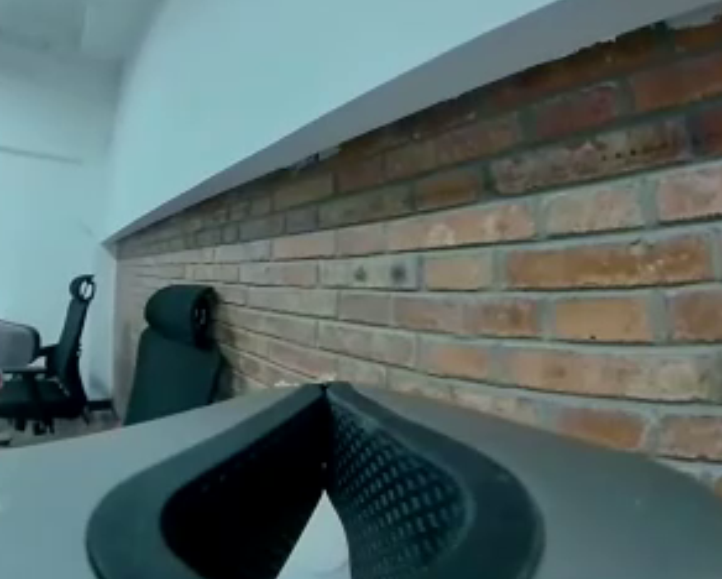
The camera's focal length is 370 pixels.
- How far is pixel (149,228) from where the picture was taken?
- 1.844 m
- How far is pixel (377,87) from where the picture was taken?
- 0.413 m
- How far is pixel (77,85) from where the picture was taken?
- 2.404 m
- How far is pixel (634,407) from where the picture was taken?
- 0.353 m
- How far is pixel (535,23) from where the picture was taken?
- 0.281 m
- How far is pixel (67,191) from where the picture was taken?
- 2.535 m
